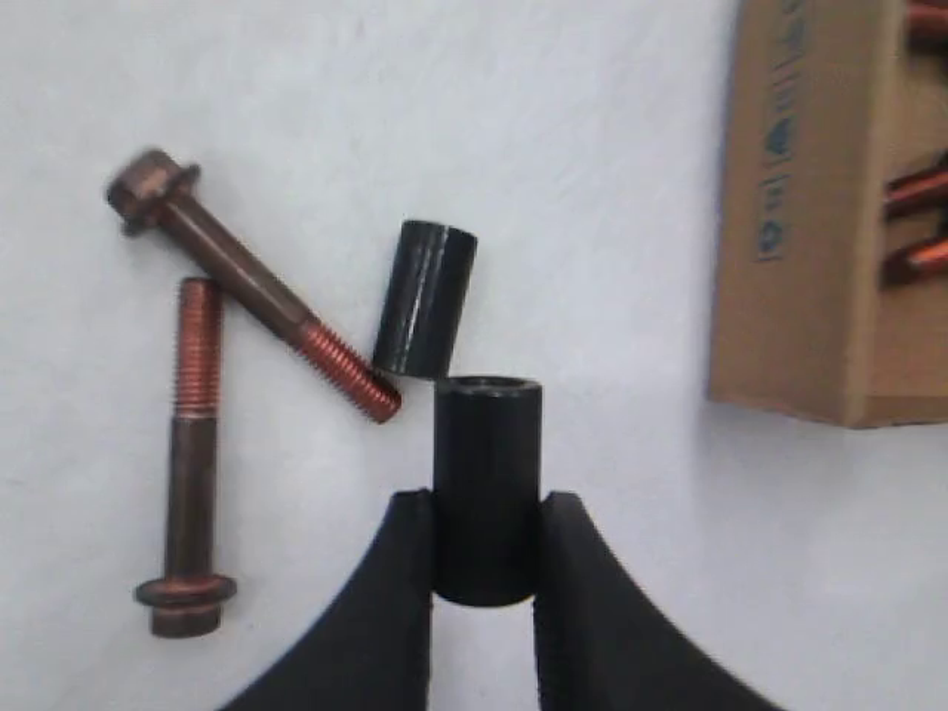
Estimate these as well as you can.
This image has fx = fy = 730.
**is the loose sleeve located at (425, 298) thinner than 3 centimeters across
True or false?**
True.

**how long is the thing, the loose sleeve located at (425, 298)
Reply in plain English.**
I'd guess 3 centimeters.

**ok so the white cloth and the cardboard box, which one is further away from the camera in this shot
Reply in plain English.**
Farther: the white cloth

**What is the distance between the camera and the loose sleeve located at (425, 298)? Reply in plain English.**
I'd estimate 16 centimeters.

